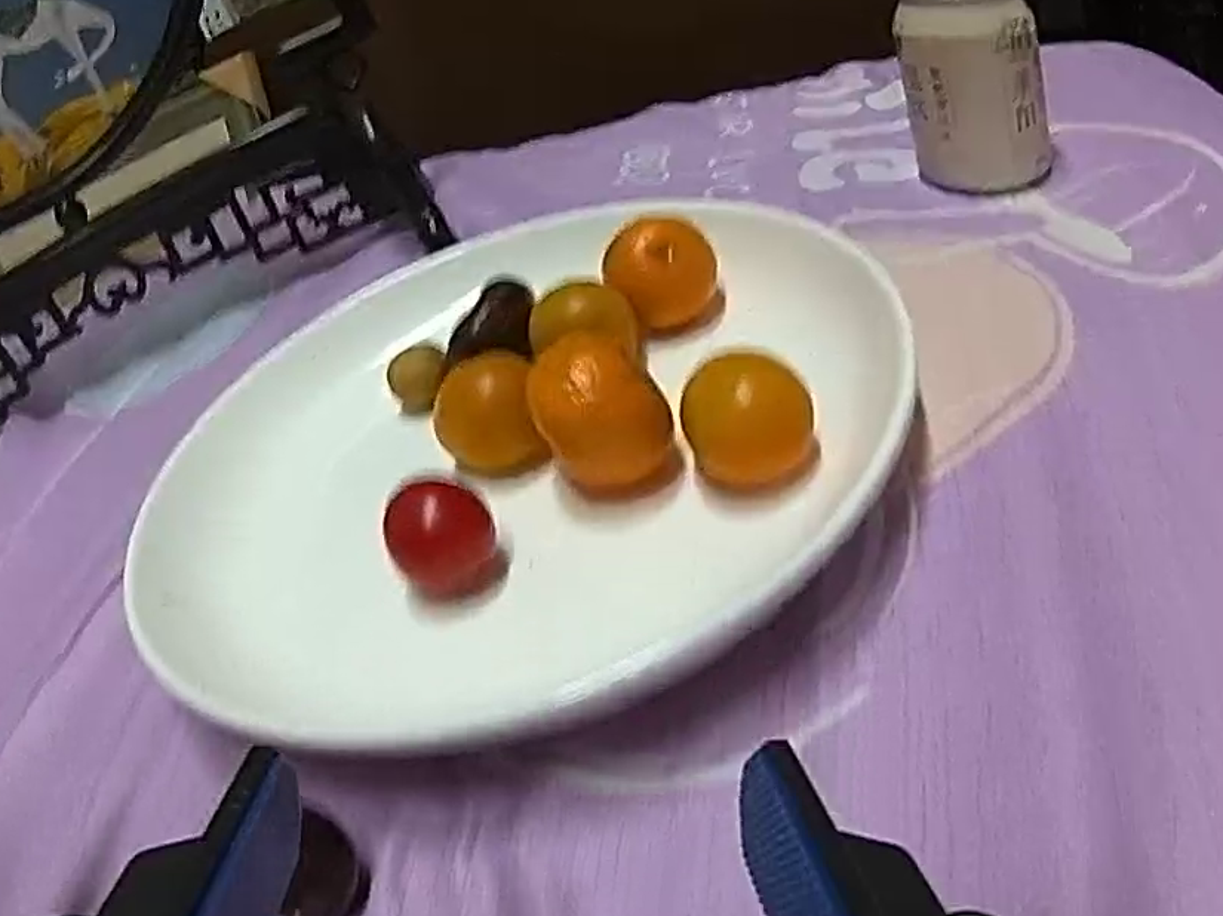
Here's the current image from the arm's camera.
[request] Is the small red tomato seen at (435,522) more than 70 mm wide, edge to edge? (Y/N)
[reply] N
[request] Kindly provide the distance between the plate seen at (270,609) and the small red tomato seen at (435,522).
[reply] approximately 70 mm
